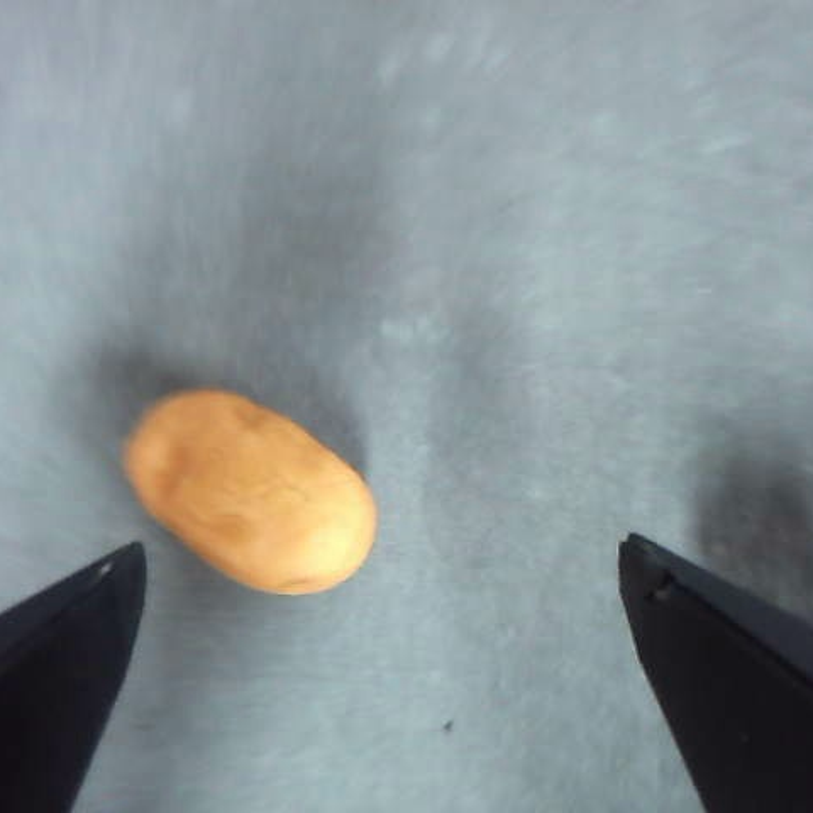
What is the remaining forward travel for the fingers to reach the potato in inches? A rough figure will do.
The potato: 5 inches.
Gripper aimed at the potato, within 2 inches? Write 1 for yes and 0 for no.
0
